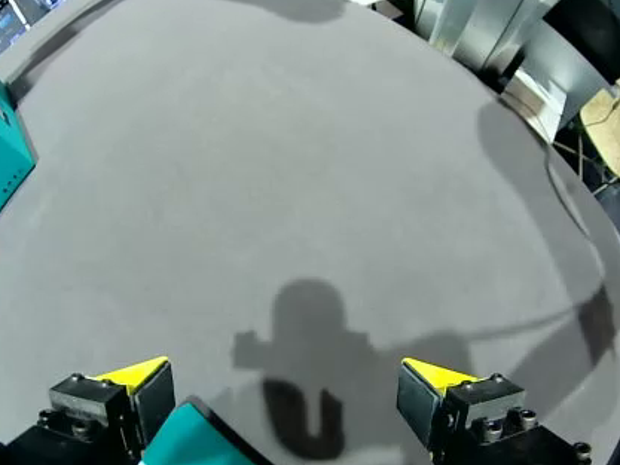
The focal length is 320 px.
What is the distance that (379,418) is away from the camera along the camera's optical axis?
0.887ft

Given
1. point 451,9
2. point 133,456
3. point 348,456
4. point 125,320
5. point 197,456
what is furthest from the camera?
point 451,9

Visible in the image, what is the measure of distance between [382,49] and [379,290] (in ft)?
1.224

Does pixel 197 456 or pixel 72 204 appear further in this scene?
pixel 72 204

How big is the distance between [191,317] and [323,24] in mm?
482

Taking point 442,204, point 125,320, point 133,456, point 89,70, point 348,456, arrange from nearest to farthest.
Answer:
point 133,456
point 348,456
point 125,320
point 442,204
point 89,70

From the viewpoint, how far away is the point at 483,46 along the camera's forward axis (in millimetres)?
615

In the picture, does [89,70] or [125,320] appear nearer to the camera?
[125,320]

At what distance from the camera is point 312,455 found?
25.4 cm

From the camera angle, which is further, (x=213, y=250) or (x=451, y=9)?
(x=451, y=9)

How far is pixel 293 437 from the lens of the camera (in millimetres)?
259

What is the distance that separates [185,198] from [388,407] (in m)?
0.311

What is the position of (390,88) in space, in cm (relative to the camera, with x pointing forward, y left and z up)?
(40.2, -11.3, 20.5)

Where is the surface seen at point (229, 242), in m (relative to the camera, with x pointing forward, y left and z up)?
(0.318, 0.083, -0.010)

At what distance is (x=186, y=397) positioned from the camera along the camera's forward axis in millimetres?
264

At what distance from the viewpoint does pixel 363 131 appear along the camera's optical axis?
37.3 cm

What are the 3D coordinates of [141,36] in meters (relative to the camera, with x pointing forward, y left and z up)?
(0.425, 0.296, 0.359)

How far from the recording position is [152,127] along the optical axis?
360 mm

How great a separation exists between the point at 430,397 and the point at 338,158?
0.308 metres

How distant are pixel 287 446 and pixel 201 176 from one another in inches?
11.97

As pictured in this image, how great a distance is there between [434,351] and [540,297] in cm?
17.4

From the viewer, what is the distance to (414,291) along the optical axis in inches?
12.35

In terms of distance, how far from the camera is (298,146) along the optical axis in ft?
1.181
